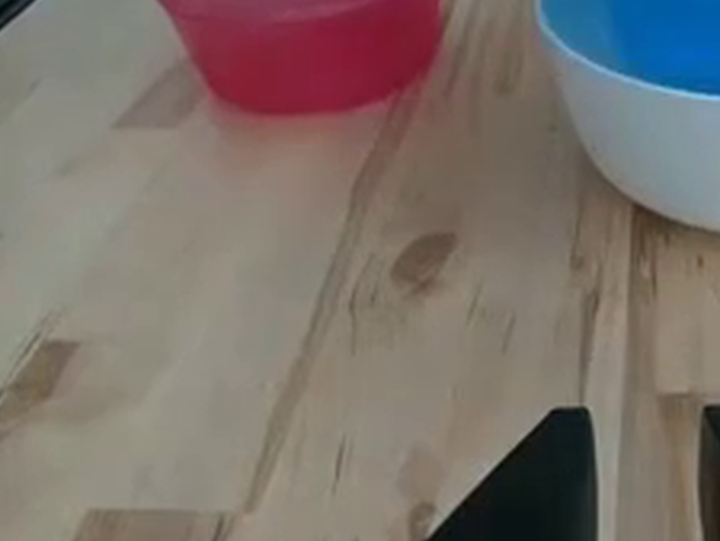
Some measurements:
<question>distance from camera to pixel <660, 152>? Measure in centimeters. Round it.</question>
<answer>31 centimeters.</answer>
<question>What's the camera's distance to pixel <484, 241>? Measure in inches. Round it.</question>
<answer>13 inches.</answer>
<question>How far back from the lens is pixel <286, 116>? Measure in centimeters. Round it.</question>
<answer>44 centimeters.</answer>
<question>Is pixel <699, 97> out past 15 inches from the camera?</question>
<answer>No.</answer>
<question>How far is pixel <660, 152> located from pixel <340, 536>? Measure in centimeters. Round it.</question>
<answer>15 centimeters.</answer>
